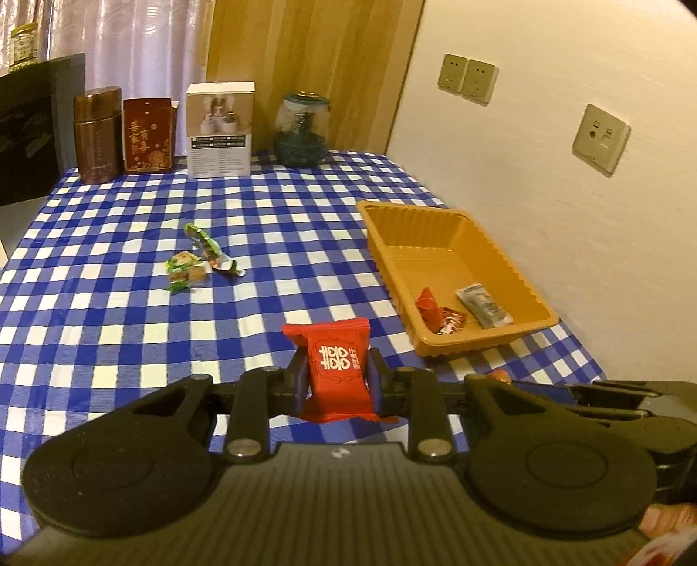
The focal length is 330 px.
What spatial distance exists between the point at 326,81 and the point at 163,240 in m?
0.545

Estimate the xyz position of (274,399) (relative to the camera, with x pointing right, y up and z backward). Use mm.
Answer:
(-20, -39, -95)

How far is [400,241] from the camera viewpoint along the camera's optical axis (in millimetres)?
521

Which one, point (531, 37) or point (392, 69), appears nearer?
point (531, 37)

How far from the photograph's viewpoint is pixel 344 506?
45 millimetres

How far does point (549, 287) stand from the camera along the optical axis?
1.556 ft

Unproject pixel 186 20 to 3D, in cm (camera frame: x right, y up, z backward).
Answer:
(-66.7, 111.7, -97.9)

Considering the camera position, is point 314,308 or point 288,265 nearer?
point 314,308

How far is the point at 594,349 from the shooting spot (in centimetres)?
39.0

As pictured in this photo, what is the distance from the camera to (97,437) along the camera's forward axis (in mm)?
51

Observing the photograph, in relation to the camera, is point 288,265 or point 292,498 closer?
point 292,498

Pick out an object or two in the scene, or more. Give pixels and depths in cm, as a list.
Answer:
- white box [220,131]: 55.8 cm
- jar [301,131]: 64.4 cm

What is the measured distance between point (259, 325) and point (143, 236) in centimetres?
25.3

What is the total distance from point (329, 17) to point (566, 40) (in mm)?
517

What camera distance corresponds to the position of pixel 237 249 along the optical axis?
0.452 meters

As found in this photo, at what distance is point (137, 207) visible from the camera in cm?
48.7

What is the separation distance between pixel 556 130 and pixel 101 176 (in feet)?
2.818

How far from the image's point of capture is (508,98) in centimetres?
48.7
